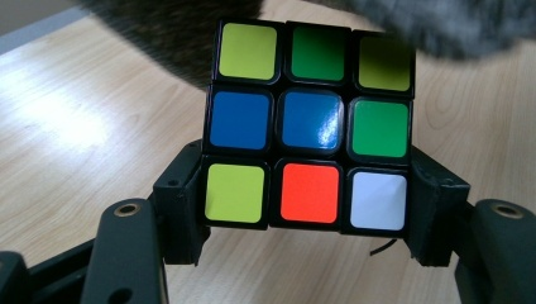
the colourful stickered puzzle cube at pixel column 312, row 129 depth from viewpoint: 84 millimeters
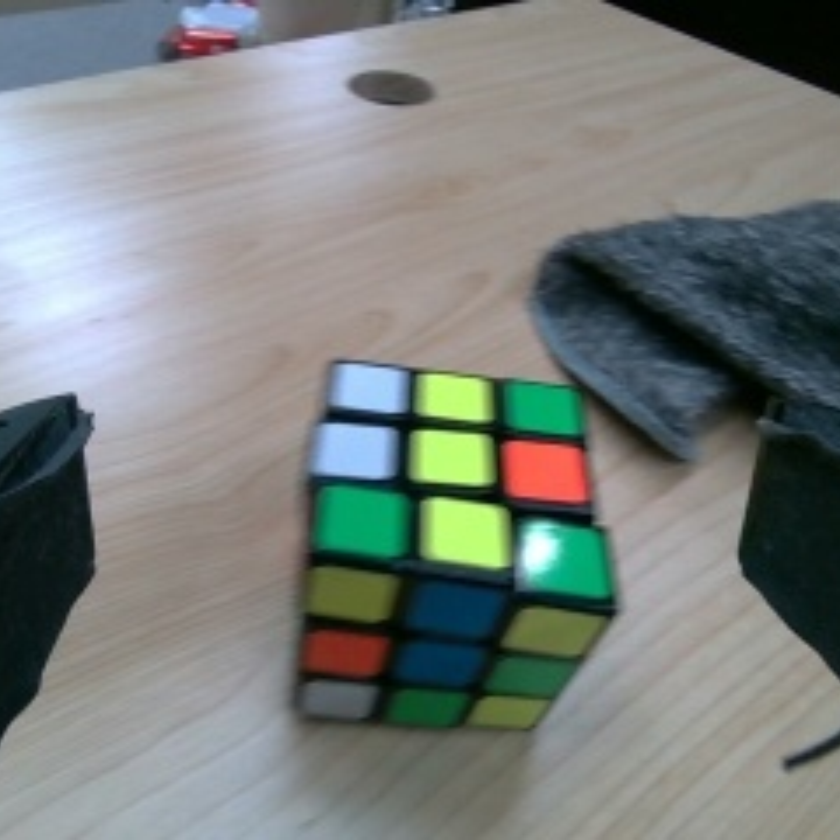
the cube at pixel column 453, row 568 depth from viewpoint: 129 millimeters
